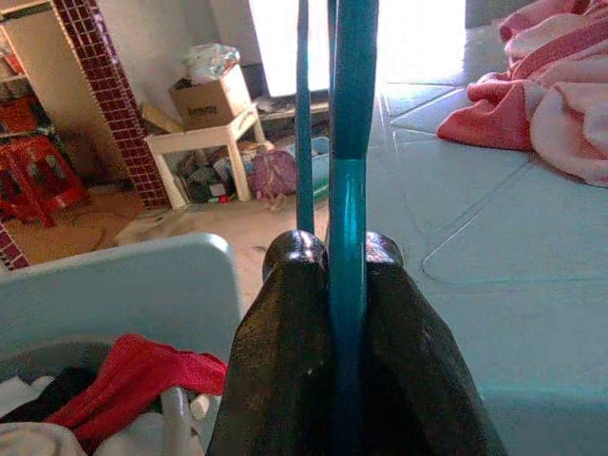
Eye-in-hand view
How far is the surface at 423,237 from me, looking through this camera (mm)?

That's 152 mm.

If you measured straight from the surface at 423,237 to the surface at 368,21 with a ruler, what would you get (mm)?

The distance is about 101 mm.

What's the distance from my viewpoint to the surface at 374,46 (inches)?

Roughly 2.6 in.

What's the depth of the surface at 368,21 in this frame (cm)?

6.5 cm from the camera.

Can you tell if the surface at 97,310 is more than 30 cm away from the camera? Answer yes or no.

yes

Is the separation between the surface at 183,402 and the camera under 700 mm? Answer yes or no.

yes

